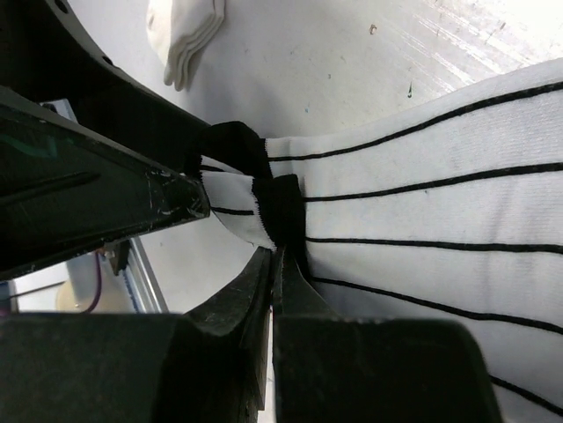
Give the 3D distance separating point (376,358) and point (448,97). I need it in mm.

85

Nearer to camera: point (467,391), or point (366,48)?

point (467,391)

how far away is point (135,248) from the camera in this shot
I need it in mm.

363

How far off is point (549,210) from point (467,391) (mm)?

67

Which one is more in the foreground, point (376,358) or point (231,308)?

point (376,358)

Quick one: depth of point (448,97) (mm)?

95

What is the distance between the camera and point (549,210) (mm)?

77

